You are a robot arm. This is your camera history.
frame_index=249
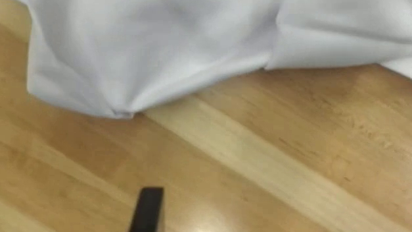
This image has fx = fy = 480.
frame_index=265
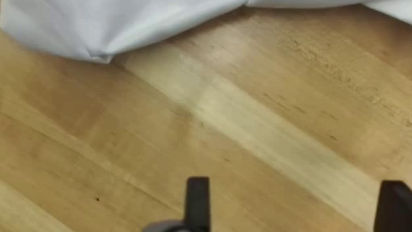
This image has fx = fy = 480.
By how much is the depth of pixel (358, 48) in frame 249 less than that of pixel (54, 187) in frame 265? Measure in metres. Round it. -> 0.07 metres
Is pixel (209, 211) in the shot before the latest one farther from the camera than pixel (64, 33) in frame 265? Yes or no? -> Yes
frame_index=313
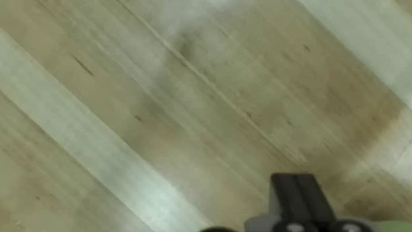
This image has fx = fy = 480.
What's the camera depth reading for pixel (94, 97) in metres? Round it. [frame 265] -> Approx. 0.29 metres
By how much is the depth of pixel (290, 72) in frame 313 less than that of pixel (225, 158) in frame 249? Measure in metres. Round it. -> 0.07 metres
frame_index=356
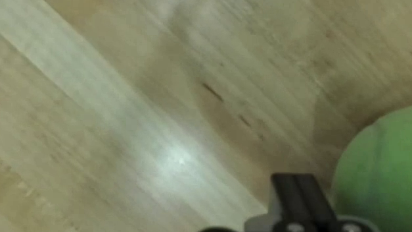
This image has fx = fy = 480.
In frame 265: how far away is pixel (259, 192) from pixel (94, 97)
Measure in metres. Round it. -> Approx. 0.11 metres
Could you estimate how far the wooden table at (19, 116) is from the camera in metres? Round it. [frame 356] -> Approx. 0.23 metres
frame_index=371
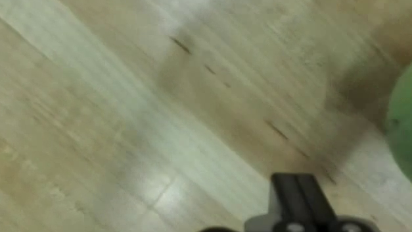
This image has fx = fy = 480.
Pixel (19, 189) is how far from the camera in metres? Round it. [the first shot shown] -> Approx. 0.32 metres
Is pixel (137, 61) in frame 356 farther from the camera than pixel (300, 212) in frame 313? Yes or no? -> Yes
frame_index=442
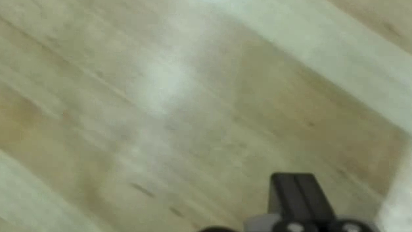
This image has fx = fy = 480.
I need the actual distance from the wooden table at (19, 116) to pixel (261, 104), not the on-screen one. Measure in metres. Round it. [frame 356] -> Approx. 0.12 metres
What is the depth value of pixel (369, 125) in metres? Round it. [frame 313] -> Approx. 0.22 metres
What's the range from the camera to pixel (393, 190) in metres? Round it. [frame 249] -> Approx. 0.27 metres
